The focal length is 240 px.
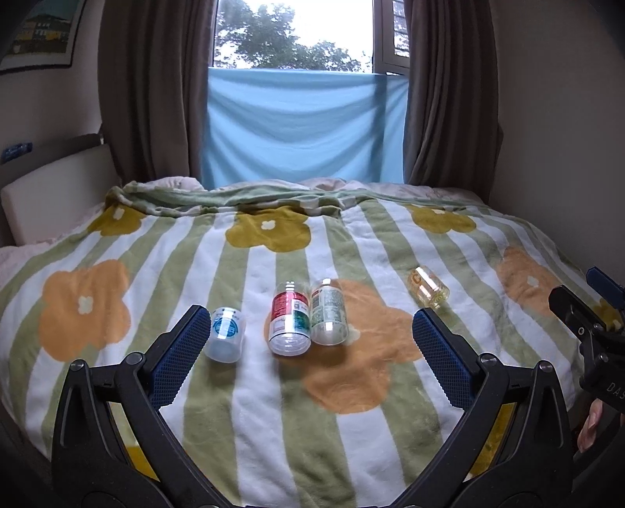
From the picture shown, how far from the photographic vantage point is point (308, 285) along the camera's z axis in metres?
0.50

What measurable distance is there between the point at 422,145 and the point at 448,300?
34.32 inches

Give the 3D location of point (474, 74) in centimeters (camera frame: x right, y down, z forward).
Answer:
(86.7, -89.0, 83.1)

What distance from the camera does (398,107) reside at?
1.10 m

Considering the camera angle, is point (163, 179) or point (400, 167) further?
point (400, 167)

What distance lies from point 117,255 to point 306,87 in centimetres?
106.8

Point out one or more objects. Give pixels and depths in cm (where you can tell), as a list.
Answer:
- blue label [229, 333]: 31.5 cm
- flowered blanket [352, 391]: 29.3 cm
- clear bottle [328, 312]
- red-labelled bottle [289, 319]: 34.5 cm
- clear yellowish cup [428, 288]

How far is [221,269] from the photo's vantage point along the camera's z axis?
519 mm

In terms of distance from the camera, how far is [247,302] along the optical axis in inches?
17.66

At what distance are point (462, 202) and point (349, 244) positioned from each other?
70.0 cm

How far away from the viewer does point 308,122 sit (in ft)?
3.60

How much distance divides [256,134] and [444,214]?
36.27 inches

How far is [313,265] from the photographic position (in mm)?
558

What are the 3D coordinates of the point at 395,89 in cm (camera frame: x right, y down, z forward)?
(43.9, -80.4, 105.1)

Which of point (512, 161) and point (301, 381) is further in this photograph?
point (512, 161)

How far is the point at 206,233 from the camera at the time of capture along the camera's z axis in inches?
25.02

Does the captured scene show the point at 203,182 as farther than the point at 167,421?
Yes

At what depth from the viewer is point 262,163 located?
3.812ft
